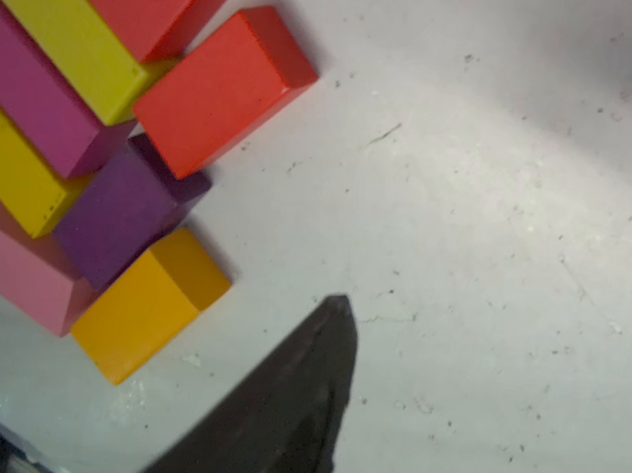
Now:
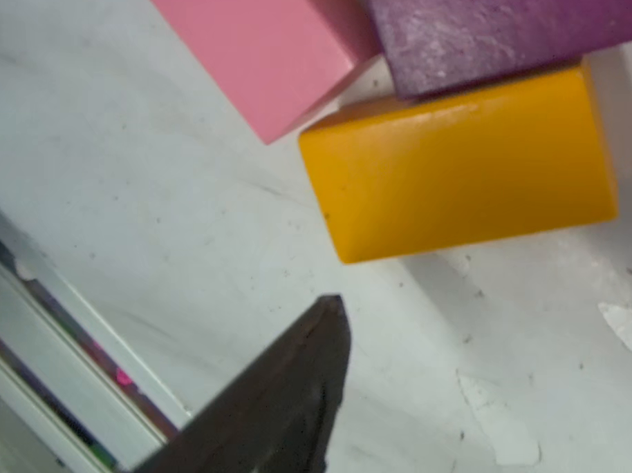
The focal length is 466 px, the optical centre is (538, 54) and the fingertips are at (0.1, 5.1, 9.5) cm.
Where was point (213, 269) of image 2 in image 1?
[96, 415]
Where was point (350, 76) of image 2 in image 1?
[74, 289]
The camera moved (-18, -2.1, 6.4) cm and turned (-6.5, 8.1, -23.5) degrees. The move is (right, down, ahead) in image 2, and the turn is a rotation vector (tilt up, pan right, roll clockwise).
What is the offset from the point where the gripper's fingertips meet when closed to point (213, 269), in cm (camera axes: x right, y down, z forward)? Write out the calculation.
Same point in image 1: (96, 415)
Lens distortion: small
Without the rotation = (96, 415) rotated by (6.5, -8.1, 23.5) degrees = (-132, 157)
Shift in x = -132 - 213 = -345 px
Pixels from centre = -132 - 538 = -670 px
Depth = (focal length * move right - pixels from centre * move ahead) / shift = (466 * (-18) - (-670) * 6.4) / (-345) = (-8388 - (-4288)) / (-345) = -4100 / (-345) = 11.9 cm
Right of the camera ≈ -8.3 cm
Down from the camera ≈ 5.1 cm
Offset = (right, down, depth) - fingertips = (-8.3, 5.1, 11.9) - (0.1, 5.1, 9.5) = (-8.4, 0.0, 2.4) cm
Would the fingertips close on that exact spot? no
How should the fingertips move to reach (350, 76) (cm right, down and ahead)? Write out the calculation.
Same point in image 1: (74, 289)
Lens distortion: small
Without the rotation = (74, 289) rotated by (6.5, -8.1, 23.5) degrees = (-119, 19)
Shift in x = -119 - 350 = -469 px
Pixels from centre = -119 - 538 = -657 px
Depth = (focal length * move right - pixels from centre * move ahead) / shift = (466 * (-18) - (-657) * 6.4) / (-469) = (-8388 - (-4204.8)) / (-469) = -4183.2 / (-469) = 8.9 cm
Right of the camera = (x - centre x) * depth / focal length = (350 - 538) * 8.9 / 466 = -3.6 cm
Down from the camera = (y - centre y) * depth / focal length = (76 - 54) * 8.9 / 466 = 0.4 cm
Offset = (right, down, depth) - fingertips = (-3.6, 0.4, 8.9) - (0.1, 5.1, 9.5) = (-3.7, -4.7, -0.6) cm
Would the fingertips close on that exact spot? no
